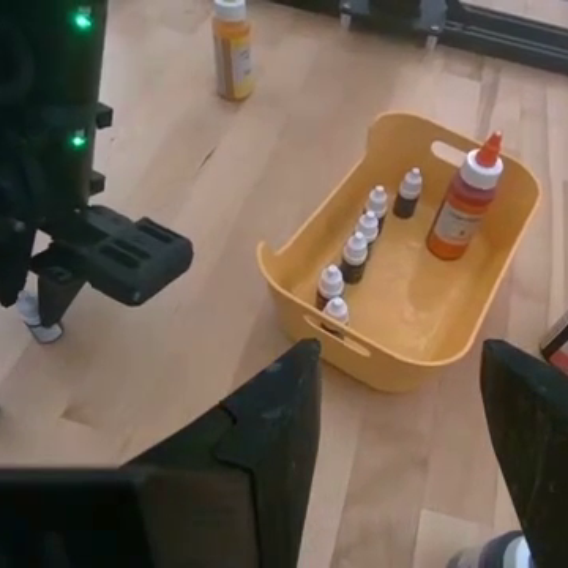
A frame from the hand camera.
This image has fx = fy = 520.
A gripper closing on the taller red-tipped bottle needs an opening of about three centimetres.
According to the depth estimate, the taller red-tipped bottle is thirty-seven centimetres from the camera.
